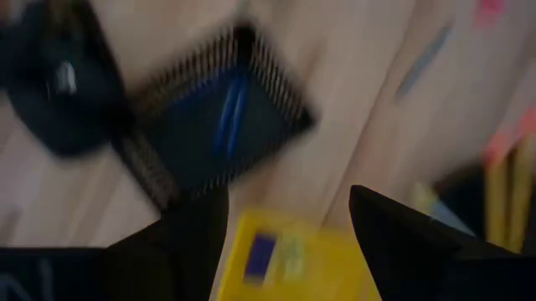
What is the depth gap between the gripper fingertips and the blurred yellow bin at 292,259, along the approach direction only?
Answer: Still 5.0 in.
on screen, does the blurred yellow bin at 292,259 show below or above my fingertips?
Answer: In the frame, the blurred yellow bin at 292,259 is below the fingertips.
